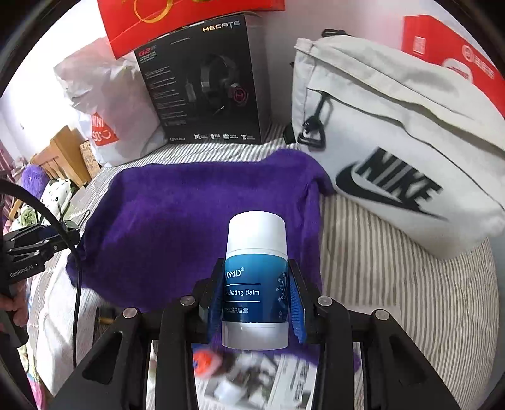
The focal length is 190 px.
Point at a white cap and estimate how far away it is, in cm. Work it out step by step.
Position in the image: (255, 231)
Endpoints: (228, 234), (285, 235)
Apparent span = √((285 - 228)² + (235 - 234)²) = 57 px
Real span ≈ 3.4 cm
Depth = focal length · real span / apparent span = 190 · 3.4 / 57 = 11.3 cm
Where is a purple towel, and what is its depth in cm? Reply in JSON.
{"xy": [155, 237], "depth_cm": 23.4}
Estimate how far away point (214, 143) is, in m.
0.355
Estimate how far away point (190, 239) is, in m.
0.227
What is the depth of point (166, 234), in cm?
23.5
